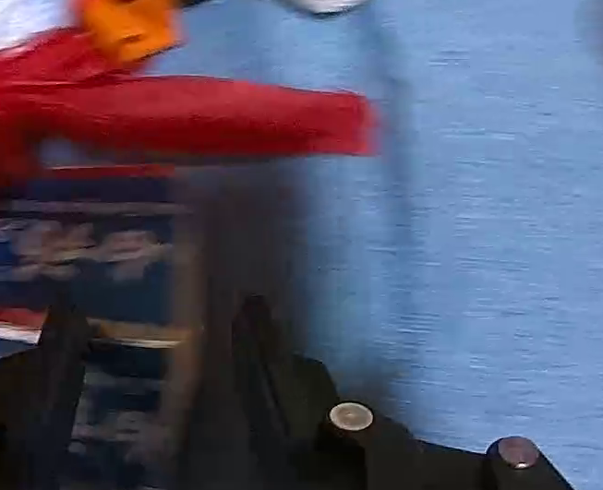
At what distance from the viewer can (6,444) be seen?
72mm

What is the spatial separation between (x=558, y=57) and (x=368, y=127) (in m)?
0.084

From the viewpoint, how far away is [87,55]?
179 mm

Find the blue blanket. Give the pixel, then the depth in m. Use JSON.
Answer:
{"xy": [467, 80], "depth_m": 0.190}

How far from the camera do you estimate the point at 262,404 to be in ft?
0.308

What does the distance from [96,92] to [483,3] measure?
15.3cm

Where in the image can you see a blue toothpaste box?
(90,245)

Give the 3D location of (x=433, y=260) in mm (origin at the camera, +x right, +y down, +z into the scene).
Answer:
(39, 5, 165)

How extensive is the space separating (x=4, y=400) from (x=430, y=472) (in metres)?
0.068

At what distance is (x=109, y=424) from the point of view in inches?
4.84

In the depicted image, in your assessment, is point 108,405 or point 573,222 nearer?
point 108,405

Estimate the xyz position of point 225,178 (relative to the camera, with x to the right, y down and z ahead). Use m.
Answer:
(-0.024, -0.021, 0.177)

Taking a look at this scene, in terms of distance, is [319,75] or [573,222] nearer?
[573,222]

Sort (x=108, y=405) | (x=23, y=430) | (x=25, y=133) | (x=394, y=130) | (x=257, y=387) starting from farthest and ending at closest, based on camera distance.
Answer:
(x=394, y=130), (x=25, y=133), (x=108, y=405), (x=257, y=387), (x=23, y=430)

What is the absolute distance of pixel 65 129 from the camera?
0.540 feet

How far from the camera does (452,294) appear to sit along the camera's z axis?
16.0cm

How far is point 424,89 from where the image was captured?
0.189 metres

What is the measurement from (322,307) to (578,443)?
87mm

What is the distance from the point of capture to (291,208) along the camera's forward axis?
17.3 cm
